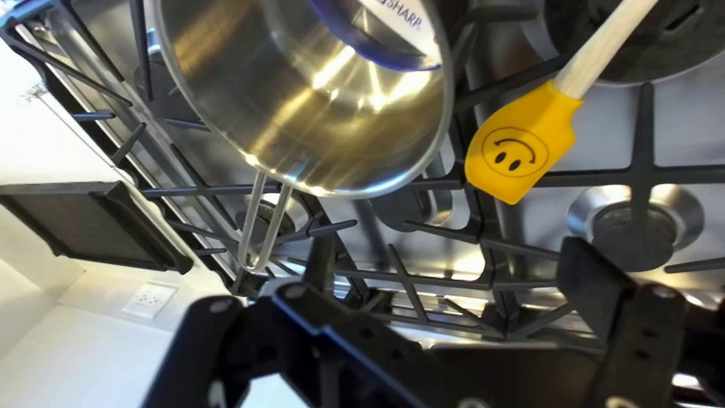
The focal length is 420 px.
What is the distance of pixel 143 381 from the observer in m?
0.81

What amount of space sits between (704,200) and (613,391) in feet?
1.26

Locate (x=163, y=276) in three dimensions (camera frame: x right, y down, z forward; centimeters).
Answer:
(-45.2, 15.9, 93.6)

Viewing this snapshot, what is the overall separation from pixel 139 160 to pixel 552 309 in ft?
1.98

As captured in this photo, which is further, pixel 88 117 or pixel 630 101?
pixel 88 117

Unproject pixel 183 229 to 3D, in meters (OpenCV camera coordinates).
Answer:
(-0.303, 0.040, 0.693)

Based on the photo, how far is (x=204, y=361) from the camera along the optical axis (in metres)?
0.09

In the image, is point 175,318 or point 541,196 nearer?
point 541,196

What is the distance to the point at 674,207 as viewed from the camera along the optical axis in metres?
0.37

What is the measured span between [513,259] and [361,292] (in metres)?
0.23

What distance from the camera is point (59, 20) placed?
442mm

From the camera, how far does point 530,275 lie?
0.46 metres

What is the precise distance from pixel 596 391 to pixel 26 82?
68.9 cm

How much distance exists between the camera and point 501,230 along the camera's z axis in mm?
425

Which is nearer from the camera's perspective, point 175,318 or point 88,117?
point 88,117

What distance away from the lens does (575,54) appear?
26.2 cm

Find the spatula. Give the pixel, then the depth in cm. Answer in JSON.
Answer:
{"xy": [535, 130], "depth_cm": 28.7}

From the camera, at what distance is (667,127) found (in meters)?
0.33
